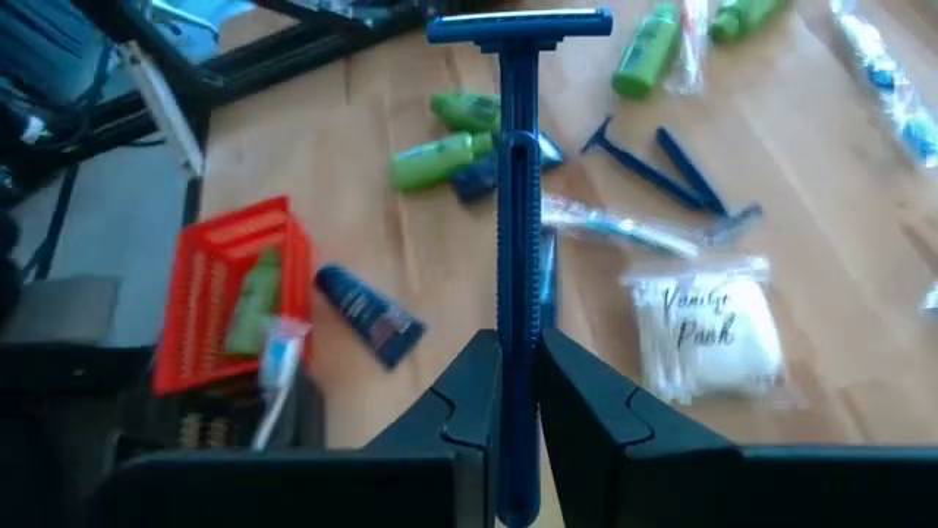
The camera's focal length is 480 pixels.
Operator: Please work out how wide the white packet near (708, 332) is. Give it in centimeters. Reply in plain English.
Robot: The breadth of the white packet near (708, 332) is about 8.4 centimeters.
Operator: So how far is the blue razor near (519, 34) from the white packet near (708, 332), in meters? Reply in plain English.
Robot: The blue razor near (519, 34) and the white packet near (708, 332) sit about 0.270 meters from each other.
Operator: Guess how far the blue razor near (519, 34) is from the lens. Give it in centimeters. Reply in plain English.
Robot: From the lens, the blue razor near (519, 34) is about 9.4 centimeters away.
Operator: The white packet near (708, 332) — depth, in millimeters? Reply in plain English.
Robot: The estimated depth of the white packet near (708, 332) from the camera is 306 millimeters.
